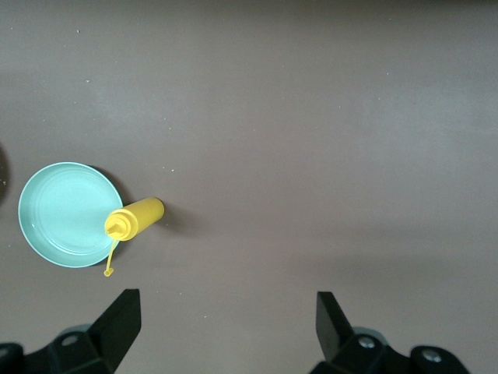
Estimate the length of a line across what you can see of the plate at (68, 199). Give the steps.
True size ≈ 19.7 cm
Edges: (54, 263), (81, 163)
Size in pixels = √((81 − 54)² + (263 − 163)²) = 104 px
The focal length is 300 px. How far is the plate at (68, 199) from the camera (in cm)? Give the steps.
Distance from the camera = focal length × true size / size in pixels = 300 × 19.7 / 104 = 56.8 cm
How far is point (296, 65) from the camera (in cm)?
53.6
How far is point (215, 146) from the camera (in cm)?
55.6
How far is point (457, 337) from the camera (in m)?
0.586
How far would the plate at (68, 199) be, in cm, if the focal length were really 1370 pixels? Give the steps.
Distance from the camera = focal length × true size / size in pixels = 1370 × 19.7 / 104 = 259.5 cm
